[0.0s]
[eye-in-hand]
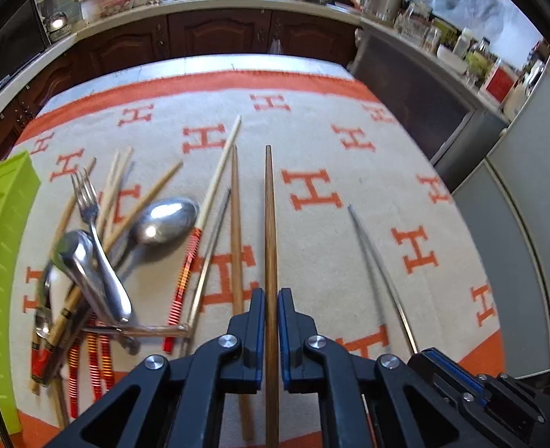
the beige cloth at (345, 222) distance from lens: 0.198 meters
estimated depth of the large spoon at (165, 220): 0.161 meters
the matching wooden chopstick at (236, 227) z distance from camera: 0.180 meters
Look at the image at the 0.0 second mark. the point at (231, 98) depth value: 0.276 meters
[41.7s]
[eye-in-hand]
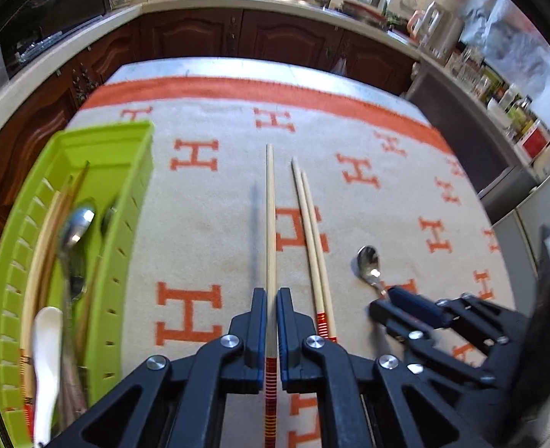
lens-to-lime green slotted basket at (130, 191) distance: 0.136 meters
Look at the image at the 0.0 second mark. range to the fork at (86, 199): 0.170 meters
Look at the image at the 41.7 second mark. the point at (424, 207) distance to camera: 0.250 meters
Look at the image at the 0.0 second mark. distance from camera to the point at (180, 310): 0.141 meters
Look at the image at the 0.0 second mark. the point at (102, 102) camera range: 0.256 meters
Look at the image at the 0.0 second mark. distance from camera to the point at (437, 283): 0.181 meters
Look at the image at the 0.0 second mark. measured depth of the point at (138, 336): 0.119 meters
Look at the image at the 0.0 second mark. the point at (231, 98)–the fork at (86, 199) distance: 0.214 meters
